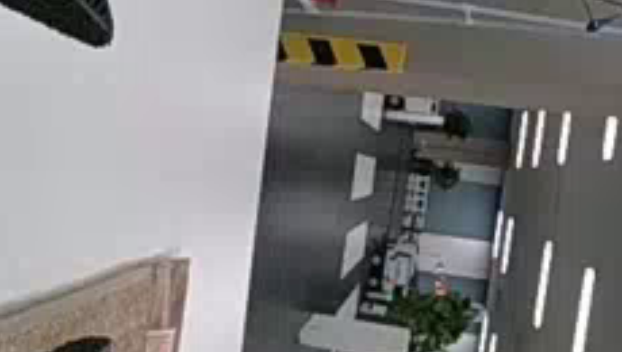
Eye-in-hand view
How far back from the lens is the spot at pixel <474, 212> (meters)? Digits only.
13.72
How far back from the lens is the spot at pixel <214, 1> (meters)? Digits only.
0.46
How far back from the lens is the spot at pixel <323, 117> (meters)? Digits only.
4.95
